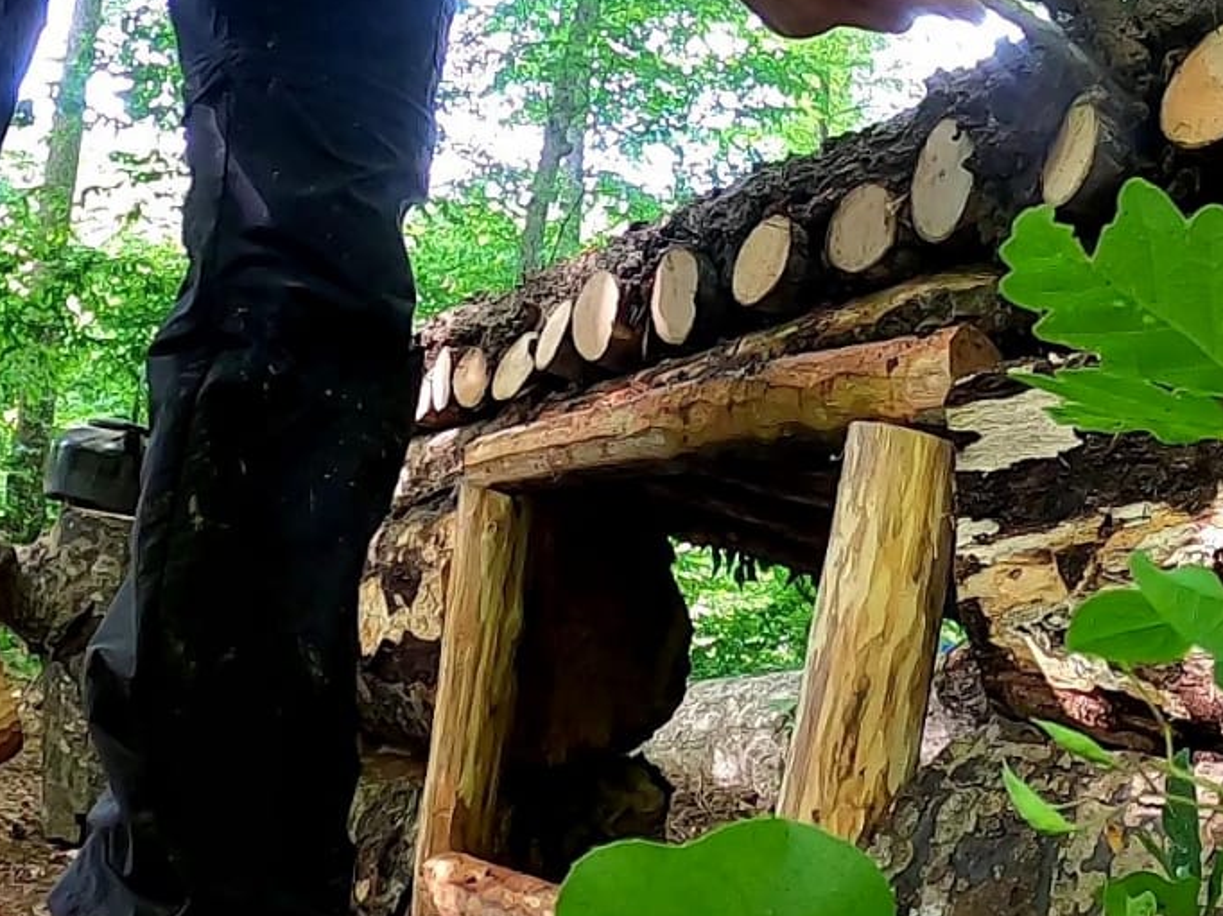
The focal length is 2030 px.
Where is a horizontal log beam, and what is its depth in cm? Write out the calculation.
Location: (741, 407)
Opposite edges: (465, 465), (999, 355)
Size in the image = sqrt((999 - 465)^2 + (465 - 355)^2) = 545 px
Actual size: about 48.4 cm
Distance = focal length * actual size / size in the image = 2030 * 48.4 / 545 = 180.3 cm
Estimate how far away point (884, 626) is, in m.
1.466
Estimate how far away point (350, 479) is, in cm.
145.9
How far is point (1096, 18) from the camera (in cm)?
145.1
